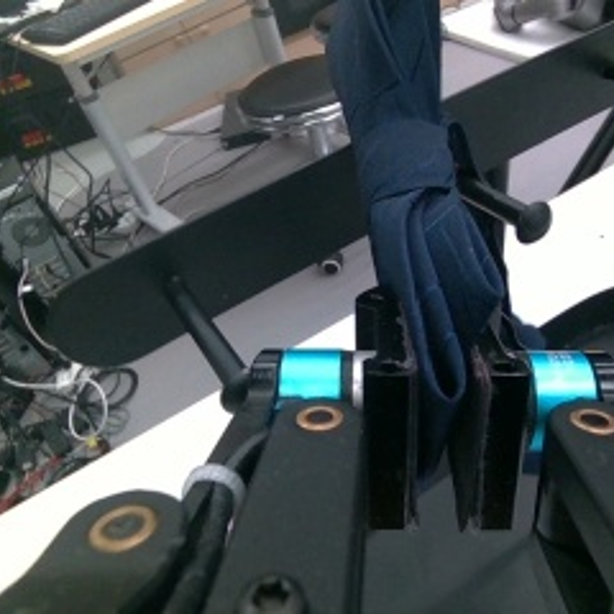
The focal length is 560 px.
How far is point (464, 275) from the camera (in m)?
0.092
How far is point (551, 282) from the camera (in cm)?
35.5
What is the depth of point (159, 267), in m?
0.115
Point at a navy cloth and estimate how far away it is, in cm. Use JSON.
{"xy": [438, 262], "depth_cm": 9.3}
